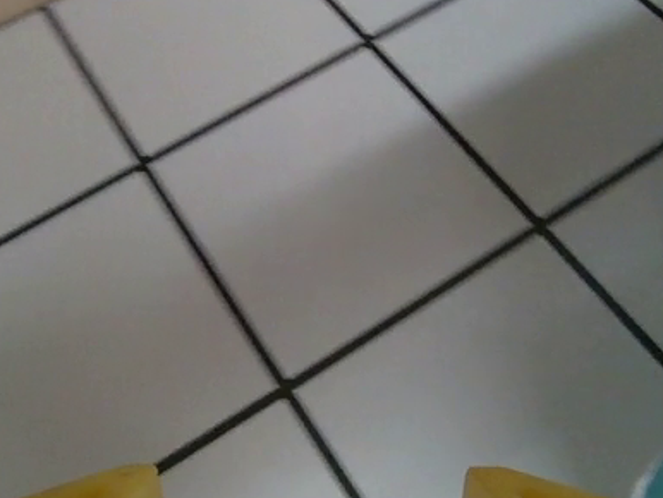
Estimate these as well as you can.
### Find the distance between the point at column 387, row 388 and the camera.
Looks like 20.7 cm.

### Estimate how far from the lens the point at column 545, row 36 is.
About 26.6 cm.

### the depth at the point at column 536, row 299?
The camera is 21.8 cm from the point at column 536, row 299.

### How far is the point at column 134, row 426 from me, looking through this camera?
The point at column 134, row 426 sits about 20.4 cm away.

### The point at column 411, row 220 from the point at column 644, row 279, distance?
Approximately 7.6 cm.

### Depth to the point at column 560, row 143, please.
I'd estimate 24.4 cm.

### depth from camera for the point at column 411, row 220
Looks like 23.3 cm.

### How far off is the point at column 644, row 279 from whoever took this picture?
Around 22.0 cm.

